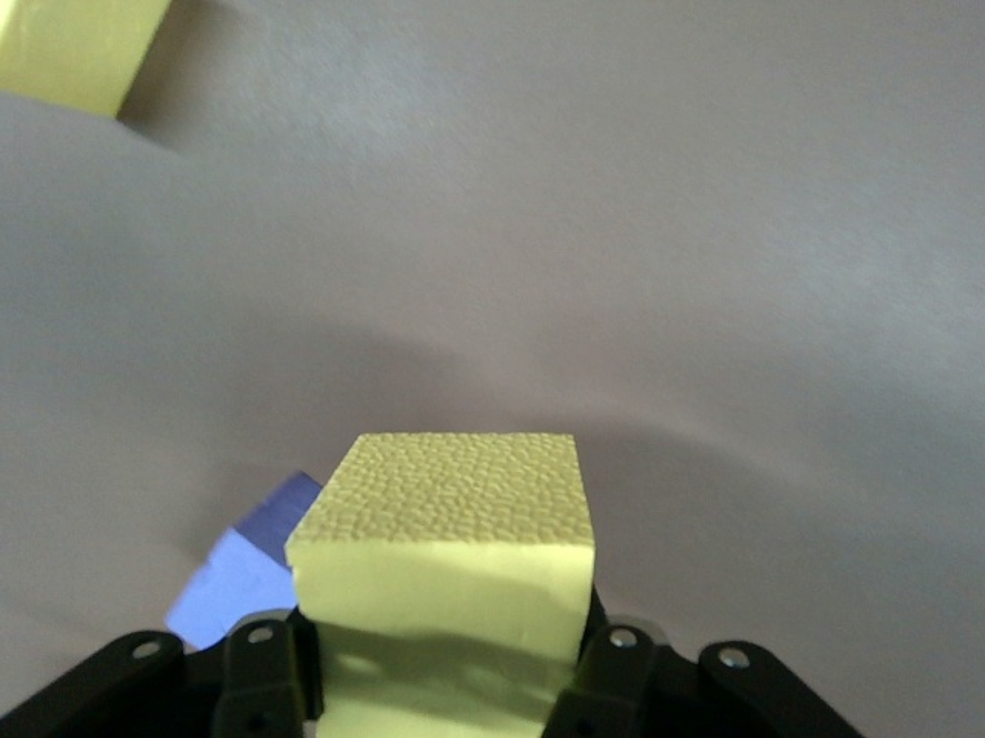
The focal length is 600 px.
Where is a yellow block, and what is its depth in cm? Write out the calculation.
Location: (442, 552)
Endpoints: (296, 585), (590, 585)
Apparent size = 590 - 296 = 294 px
True size ≈ 5.8 cm
Distance from the camera = focal length · true size / apparent size = 600 · 5.8 / 294 = 11.8 cm
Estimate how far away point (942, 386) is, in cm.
23.6
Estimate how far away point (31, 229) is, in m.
0.27
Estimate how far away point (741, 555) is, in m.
0.26
